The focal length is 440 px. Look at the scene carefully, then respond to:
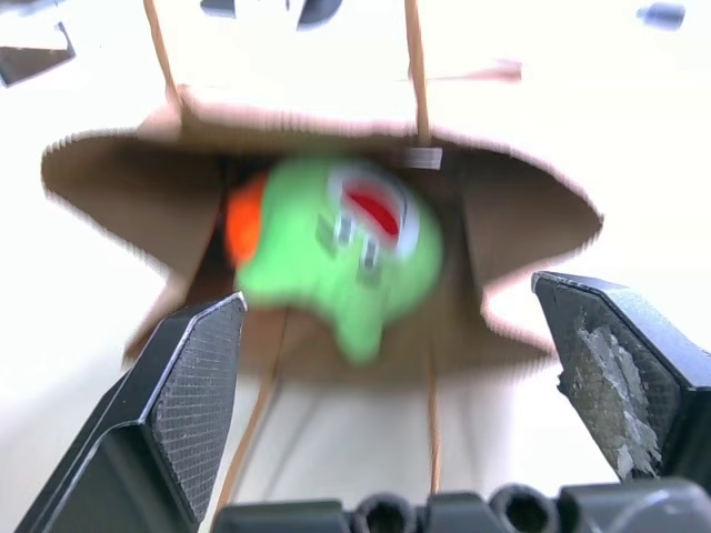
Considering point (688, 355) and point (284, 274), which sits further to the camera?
point (284, 274)

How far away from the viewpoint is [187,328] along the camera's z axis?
0.076m

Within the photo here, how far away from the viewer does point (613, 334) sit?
0.073m

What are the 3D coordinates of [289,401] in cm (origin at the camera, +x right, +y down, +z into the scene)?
(-2.6, 5.6, 18.3)

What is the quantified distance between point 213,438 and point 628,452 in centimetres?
7.1

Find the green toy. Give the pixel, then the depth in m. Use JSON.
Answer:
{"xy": [334, 248], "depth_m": 0.173}

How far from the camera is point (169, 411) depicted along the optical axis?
65mm

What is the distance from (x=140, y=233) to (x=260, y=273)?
0.151 feet

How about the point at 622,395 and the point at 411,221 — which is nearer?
the point at 622,395

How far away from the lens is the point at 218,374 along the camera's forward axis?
8.6 centimetres

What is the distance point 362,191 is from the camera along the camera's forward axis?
0.175 meters

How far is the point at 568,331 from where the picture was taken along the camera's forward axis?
8.9 centimetres

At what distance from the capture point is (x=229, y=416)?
9.1 centimetres

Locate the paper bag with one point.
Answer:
[522, 217]

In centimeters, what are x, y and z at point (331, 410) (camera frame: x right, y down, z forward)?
(-0.8, 5.8, 17.8)

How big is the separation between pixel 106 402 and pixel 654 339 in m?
0.082

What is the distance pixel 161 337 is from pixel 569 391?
79 millimetres

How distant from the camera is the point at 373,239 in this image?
17.7cm
